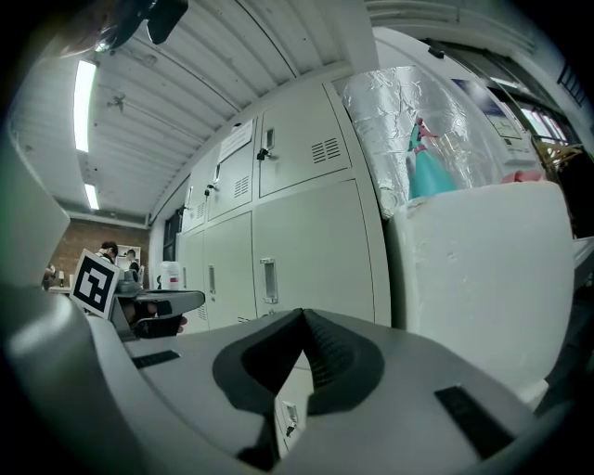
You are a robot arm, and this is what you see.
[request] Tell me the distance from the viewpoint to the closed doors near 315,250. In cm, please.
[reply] 29.9
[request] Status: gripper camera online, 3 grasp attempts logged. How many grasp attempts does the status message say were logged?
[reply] The status message says 3 grasp attempts were logged.
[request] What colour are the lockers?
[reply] Pale grey
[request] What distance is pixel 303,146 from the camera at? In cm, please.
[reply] 34.9
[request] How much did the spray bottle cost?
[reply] The photo doesn't show what the spray bottle cost, so I can't tell.
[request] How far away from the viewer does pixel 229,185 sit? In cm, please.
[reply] 48.5
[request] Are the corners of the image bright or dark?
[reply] The corners of the image are dark.
